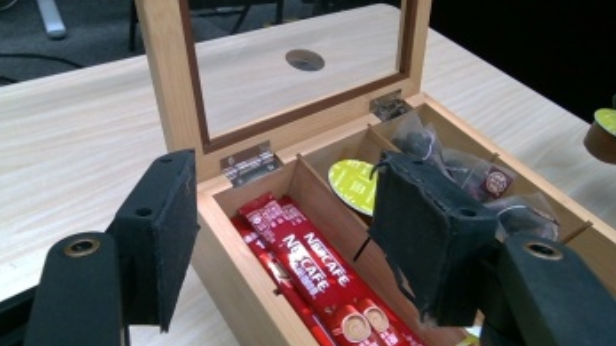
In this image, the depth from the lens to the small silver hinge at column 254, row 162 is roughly 24.9 centimeters.
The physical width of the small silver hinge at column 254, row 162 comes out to 1.8 centimeters.
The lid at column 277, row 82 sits 25.2 centimeters from the camera.
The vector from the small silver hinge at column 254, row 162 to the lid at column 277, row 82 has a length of 5.4 centimeters.
